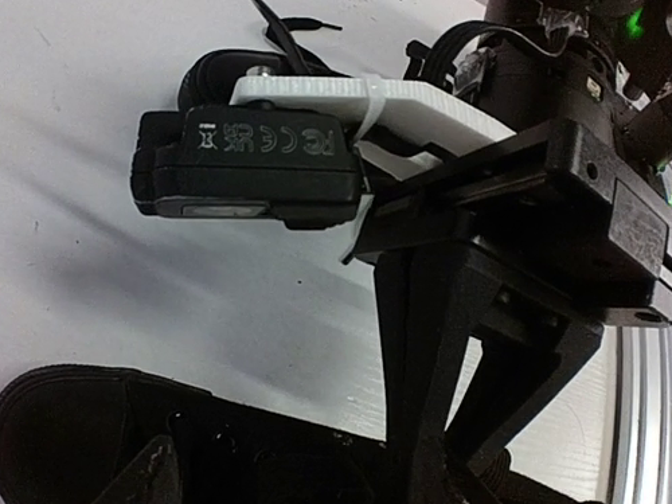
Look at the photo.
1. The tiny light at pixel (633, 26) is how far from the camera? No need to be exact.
Approximately 14 cm.
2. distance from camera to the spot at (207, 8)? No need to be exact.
Approximately 31 cm.
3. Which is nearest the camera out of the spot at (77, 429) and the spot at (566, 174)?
The spot at (566, 174).
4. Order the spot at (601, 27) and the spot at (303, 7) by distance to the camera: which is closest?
The spot at (601, 27).
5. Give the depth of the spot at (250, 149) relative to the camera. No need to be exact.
Approximately 9 cm.
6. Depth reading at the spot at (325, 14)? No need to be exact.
Approximately 36 cm.
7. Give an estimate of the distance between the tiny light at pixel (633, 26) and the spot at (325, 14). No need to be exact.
Approximately 28 cm.
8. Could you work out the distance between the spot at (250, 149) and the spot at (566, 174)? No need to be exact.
Approximately 7 cm.
